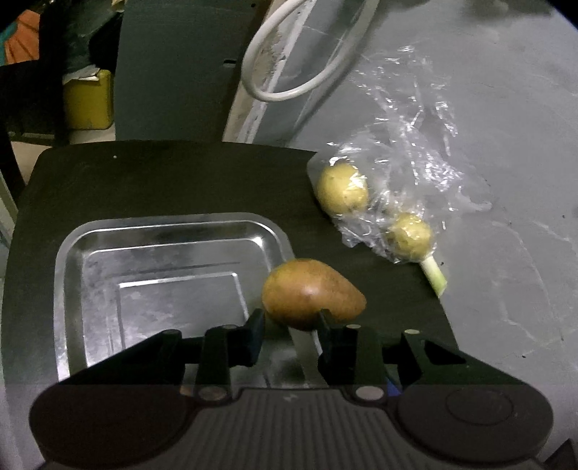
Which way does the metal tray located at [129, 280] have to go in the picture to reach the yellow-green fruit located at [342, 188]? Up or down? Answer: up
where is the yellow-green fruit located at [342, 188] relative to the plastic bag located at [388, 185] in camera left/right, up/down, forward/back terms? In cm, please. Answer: left by 4.9, down by 0.4, forward by 0.9
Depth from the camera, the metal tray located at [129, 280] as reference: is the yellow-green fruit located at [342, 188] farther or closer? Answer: farther
